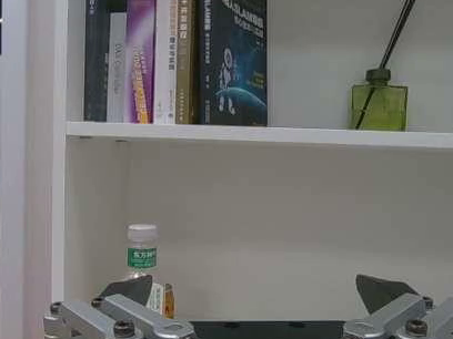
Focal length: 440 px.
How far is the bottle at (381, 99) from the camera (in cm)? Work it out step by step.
Real size ~ 9.2 cm
Edges: (350, 99), (406, 99)
Apparent size = 406 - 350 = 56 px
Depth = focal length * real size / apparent size = 440 * 9.2 / 56 = 72.3 cm
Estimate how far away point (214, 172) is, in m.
0.805
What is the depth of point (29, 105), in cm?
85.0
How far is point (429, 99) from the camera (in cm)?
75.6
